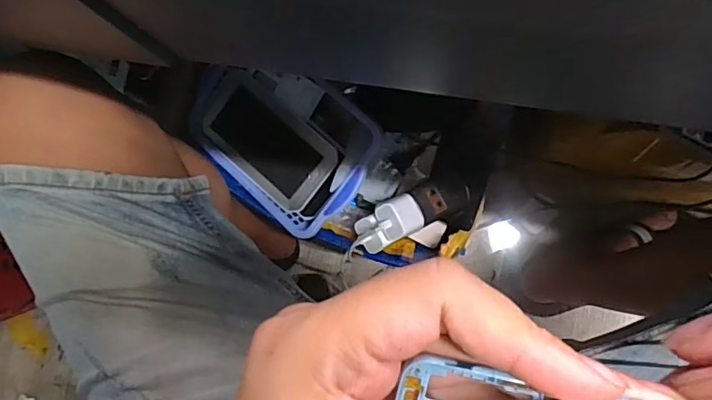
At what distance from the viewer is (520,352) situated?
131 mm

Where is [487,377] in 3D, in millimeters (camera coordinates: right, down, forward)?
(36, 48, 140)

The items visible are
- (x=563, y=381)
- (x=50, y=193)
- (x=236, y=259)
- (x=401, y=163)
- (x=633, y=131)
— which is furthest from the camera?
(x=401, y=163)

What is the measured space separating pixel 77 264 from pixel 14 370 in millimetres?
721

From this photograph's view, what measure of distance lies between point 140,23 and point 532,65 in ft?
1.298

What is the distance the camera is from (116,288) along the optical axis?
0.343 metres

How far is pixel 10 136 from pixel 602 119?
510 mm

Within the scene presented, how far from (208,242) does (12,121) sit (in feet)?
0.496

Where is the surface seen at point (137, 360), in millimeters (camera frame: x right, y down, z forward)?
(-145, 106, 335)

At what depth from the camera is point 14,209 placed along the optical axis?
34.4cm

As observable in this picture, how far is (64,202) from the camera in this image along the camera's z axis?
33.8cm

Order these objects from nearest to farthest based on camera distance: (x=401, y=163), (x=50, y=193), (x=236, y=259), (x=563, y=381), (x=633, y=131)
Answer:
(x=563, y=381), (x=50, y=193), (x=236, y=259), (x=633, y=131), (x=401, y=163)

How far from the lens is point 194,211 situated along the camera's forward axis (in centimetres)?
39.2

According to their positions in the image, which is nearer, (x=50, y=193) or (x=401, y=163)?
(x=50, y=193)

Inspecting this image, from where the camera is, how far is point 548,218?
0.830 m

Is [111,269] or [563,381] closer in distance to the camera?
[563,381]

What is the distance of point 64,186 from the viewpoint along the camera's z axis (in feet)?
1.113

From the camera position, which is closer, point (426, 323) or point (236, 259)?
point (426, 323)

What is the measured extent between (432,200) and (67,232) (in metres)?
0.383

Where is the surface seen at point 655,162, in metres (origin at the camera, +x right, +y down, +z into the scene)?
(0.320, -0.039, 0.572)

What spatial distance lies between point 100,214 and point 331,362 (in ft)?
0.879

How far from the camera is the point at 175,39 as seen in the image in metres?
0.310

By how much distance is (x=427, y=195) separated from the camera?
0.602 metres
